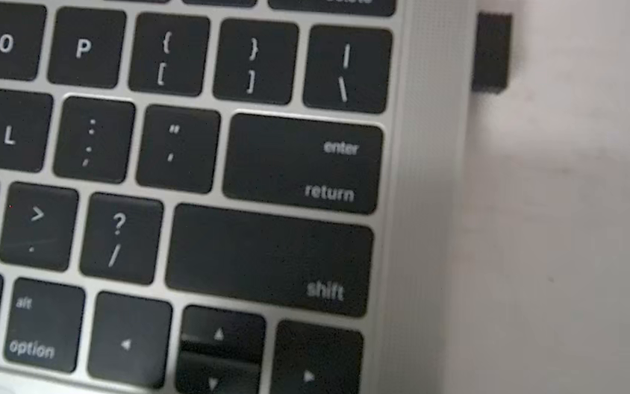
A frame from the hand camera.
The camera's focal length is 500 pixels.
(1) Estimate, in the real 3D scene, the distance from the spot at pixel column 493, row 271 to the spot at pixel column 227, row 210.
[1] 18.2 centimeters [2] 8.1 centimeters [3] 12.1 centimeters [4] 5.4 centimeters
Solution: 4
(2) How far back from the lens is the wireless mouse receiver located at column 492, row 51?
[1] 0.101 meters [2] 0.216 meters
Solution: 1
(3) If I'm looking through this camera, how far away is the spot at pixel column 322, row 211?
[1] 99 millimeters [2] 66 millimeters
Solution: 1
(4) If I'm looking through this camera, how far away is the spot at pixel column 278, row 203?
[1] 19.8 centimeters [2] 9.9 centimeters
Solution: 2
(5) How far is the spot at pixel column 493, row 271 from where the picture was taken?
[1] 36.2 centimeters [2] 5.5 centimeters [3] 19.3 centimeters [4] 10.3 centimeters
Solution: 4
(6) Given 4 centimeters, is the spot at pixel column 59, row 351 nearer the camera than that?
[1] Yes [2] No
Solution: 2
